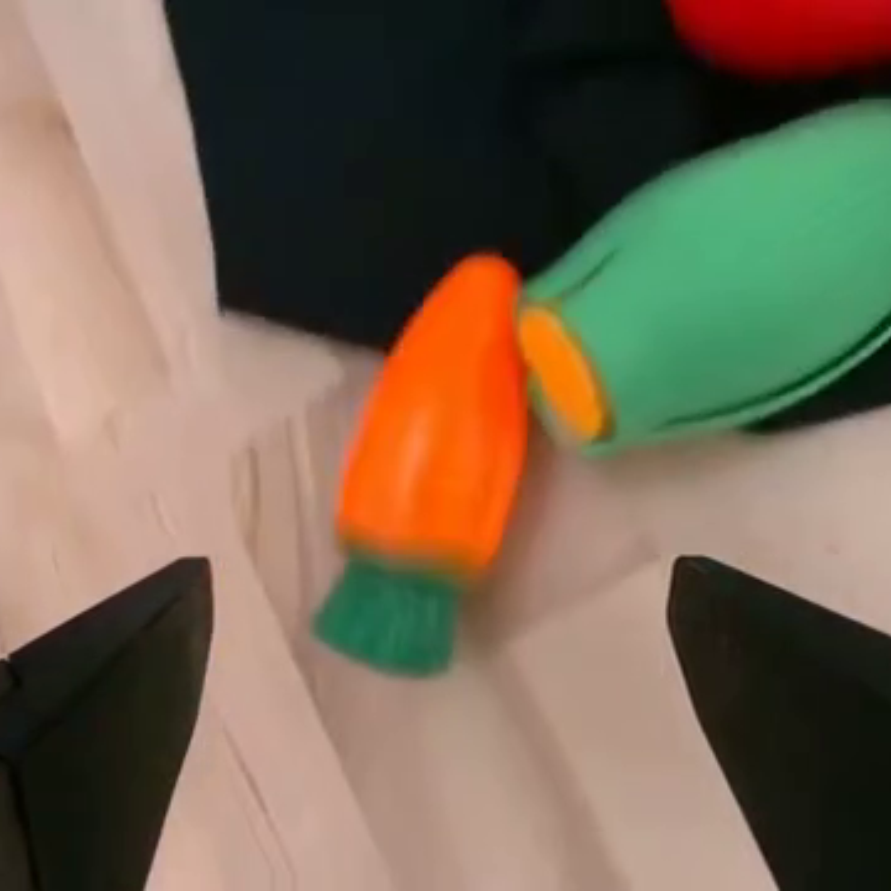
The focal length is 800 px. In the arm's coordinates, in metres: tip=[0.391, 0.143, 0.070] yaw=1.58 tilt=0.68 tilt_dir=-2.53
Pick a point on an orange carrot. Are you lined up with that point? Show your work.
Orange carrot: pixel (434, 451)
Where the gripper would land, going straight down: (570, 594)
Offset right in the image ≈ -0.019 m
Offset up in the image ≈ 0.028 m
Image right, in the arm's axes = (cos(yaw), sin(yaw)) = (cos(1.58), sin(1.58)) = (-0.009, 1.000)
Image up, in the arm's axes = (-sin(yaw), cos(yaw)) = (-1.000, -0.009)
Move = offset right × image right + offset up × image up = -0.019 × (-0.009, 1.000) + 0.028 × (-1.000, -0.009) = (-0.028, -0.019) m
New position = tip + move = (0.391, 0.143) + (-0.028, -0.019) = (0.363, 0.124) m
Distance to move = √((-0.028)² + (-0.019)²) = 0.034 m
Lined up (within 0.02 m)? 0.034 ≥ 0.02, so no
